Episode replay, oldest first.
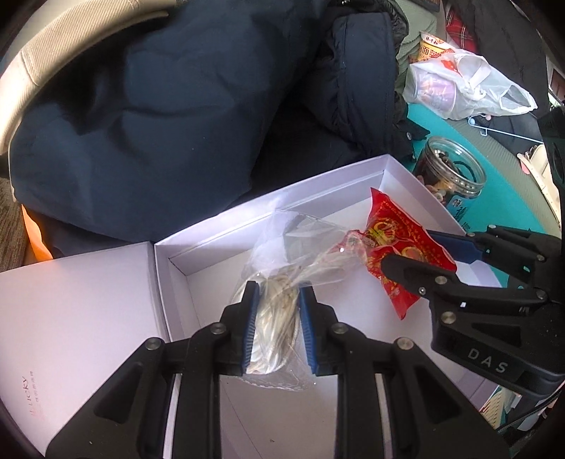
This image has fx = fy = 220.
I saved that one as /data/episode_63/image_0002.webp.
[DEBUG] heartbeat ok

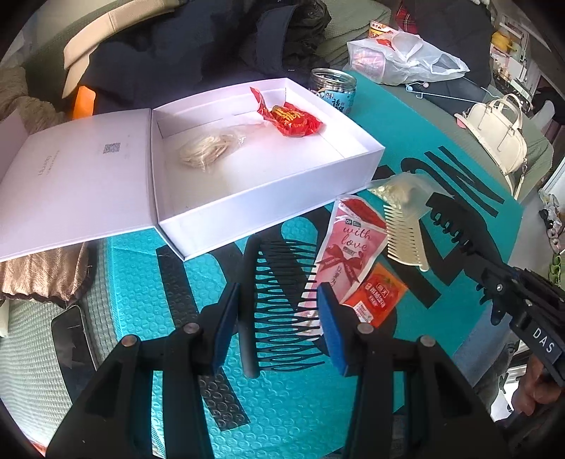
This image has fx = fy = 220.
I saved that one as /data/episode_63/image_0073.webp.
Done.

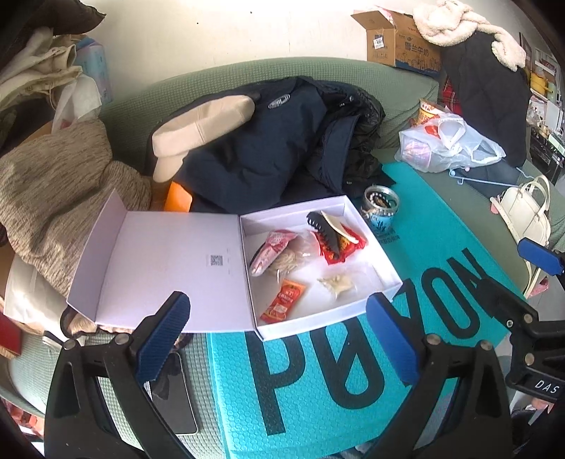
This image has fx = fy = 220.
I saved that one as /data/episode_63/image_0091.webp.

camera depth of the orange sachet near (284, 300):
38.0 centimetres.
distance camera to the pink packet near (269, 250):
41.3 centimetres.
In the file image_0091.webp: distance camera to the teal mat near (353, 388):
26.2 centimetres.
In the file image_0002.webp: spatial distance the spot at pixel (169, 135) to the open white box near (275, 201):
10.8 centimetres.
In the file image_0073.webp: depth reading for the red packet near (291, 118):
28.7 centimetres.
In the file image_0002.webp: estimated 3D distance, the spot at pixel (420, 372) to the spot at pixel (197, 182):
14.4 centimetres.
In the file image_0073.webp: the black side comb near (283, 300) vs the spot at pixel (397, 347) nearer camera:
The spot at pixel (397, 347).
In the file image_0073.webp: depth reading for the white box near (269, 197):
19.6 centimetres.
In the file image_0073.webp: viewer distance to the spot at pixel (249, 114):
35.8 centimetres.
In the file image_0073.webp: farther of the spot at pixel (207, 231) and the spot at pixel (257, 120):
The spot at pixel (257, 120).
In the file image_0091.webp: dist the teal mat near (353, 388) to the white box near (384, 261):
23.3 centimetres.
